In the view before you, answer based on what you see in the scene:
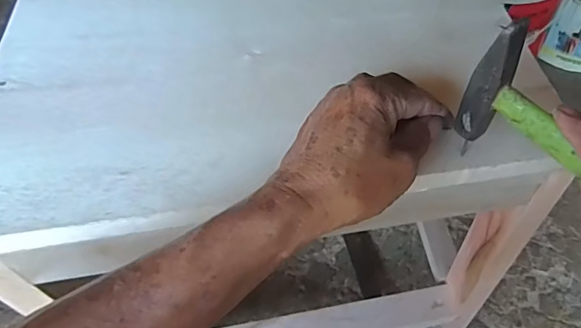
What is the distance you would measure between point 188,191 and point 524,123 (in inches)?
8.69

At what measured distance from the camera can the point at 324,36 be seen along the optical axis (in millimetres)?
425

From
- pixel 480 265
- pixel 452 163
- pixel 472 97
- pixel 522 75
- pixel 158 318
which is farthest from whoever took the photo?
pixel 480 265

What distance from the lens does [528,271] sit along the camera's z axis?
76.0cm

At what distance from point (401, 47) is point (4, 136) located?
0.31 m

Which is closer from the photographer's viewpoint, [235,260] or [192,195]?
[235,260]

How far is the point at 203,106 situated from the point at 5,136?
13.3 cm

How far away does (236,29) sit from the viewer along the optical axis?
43.3 cm

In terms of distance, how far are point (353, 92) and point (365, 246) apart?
21.73 inches

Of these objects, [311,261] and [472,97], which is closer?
[472,97]

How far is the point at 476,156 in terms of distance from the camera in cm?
33.5

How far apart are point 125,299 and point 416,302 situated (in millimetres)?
497

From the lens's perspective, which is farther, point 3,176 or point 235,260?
point 3,176

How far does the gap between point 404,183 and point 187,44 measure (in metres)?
0.24

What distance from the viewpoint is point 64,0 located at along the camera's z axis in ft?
1.53

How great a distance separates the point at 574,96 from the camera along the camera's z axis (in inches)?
36.95

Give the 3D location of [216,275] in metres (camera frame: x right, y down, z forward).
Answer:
(-0.035, 0.056, 0.258)

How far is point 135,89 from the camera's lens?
398 millimetres

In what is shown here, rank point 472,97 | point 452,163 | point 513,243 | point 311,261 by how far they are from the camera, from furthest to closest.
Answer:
point 311,261
point 513,243
point 452,163
point 472,97

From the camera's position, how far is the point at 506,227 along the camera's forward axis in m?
0.44

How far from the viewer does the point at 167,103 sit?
0.39m

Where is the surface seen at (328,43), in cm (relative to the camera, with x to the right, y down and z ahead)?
(3.5, -10.7, 41.8)

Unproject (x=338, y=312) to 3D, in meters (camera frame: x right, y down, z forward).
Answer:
(0.069, 0.198, 0.658)
